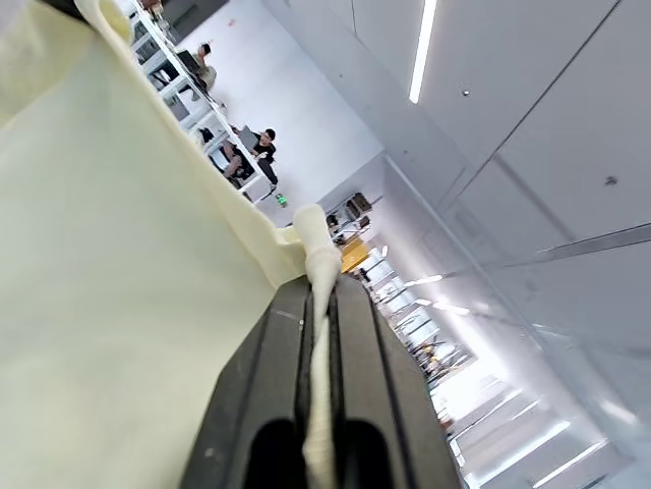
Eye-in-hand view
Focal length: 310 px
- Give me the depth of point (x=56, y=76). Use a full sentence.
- Point (x=56, y=76) appears at a camera distance of 163 mm.
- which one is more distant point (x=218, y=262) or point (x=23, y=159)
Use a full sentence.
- Between point (x=218, y=262) and point (x=23, y=159), the one lying at greater depth is point (x=23, y=159).
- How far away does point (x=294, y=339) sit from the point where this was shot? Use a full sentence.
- Looking through the camera, point (x=294, y=339) is about 65 mm away.
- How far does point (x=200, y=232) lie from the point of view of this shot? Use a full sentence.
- Seen from the camera, point (x=200, y=232) lies at a depth of 117 mm.
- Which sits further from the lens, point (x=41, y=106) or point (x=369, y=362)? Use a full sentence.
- When point (x=369, y=362) and point (x=41, y=106) are compared by camera distance, the farther is point (x=41, y=106).
